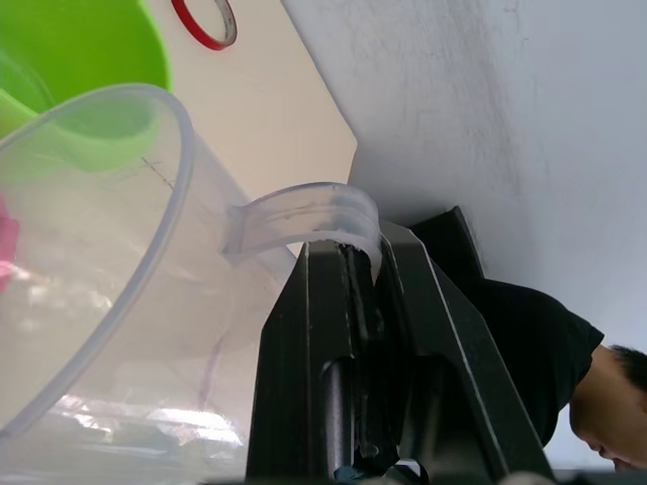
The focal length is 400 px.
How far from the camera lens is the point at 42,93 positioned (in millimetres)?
218

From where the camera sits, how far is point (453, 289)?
0.067m

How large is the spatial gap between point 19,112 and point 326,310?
15.3 centimetres

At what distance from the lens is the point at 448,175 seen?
75.9 centimetres

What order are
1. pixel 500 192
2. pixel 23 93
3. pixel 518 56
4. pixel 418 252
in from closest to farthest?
pixel 418 252
pixel 23 93
pixel 518 56
pixel 500 192

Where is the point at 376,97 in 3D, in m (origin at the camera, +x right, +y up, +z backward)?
(0.089, 0.240, -0.667)

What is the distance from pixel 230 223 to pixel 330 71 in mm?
617

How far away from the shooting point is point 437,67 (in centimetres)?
61.0

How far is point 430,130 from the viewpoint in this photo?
0.695 metres

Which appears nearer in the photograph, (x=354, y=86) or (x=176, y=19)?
(x=176, y=19)

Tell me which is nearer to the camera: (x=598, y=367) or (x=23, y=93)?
(x=23, y=93)

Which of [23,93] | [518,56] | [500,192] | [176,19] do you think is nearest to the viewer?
[23,93]

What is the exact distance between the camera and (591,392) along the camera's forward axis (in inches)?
32.38

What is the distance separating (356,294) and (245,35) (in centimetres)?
51.2

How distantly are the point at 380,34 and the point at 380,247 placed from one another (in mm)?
604

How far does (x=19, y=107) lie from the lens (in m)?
0.146

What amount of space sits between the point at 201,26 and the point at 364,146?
0.389 metres

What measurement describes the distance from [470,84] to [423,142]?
5.12 inches

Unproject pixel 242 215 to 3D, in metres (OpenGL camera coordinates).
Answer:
(-0.019, 0.005, -0.090)

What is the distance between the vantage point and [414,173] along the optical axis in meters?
0.769

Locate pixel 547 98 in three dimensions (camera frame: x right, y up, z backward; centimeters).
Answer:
(34.9, 22.0, -61.1)

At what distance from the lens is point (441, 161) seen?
0.737m

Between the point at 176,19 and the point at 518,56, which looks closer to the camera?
the point at 176,19
